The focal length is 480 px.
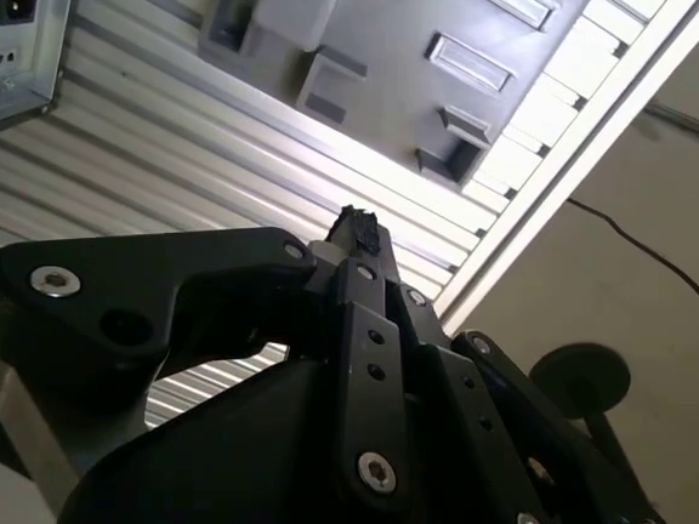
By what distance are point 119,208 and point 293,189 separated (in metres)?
0.149

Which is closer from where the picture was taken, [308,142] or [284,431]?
[284,431]

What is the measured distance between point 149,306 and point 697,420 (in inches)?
80.40

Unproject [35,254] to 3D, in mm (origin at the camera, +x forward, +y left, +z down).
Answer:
(71, 47, -1)

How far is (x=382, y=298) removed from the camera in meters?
0.111

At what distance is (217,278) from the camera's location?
8.9 centimetres

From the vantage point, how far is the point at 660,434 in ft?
5.496

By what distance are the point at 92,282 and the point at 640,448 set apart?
208.0cm

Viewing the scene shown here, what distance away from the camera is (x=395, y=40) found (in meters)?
0.314

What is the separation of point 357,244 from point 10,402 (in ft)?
0.299

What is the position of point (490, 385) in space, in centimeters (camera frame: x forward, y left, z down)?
(10.5, -3.1, 2.7)

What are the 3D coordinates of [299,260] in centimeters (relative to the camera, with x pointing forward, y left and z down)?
(10.7, 1.1, 0.0)

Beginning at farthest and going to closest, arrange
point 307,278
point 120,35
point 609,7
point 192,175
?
point 192,175, point 120,35, point 609,7, point 307,278

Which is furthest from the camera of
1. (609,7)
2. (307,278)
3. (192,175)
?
(192,175)

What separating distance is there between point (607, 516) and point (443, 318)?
369 mm

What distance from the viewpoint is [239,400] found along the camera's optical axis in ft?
0.238

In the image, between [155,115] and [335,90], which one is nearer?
[335,90]

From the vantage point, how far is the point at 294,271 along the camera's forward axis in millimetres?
104

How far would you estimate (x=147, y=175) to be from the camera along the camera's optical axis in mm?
383

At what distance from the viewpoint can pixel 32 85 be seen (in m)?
0.336

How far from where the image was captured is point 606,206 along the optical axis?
48.64 inches

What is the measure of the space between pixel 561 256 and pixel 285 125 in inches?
45.54

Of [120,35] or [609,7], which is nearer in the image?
[609,7]
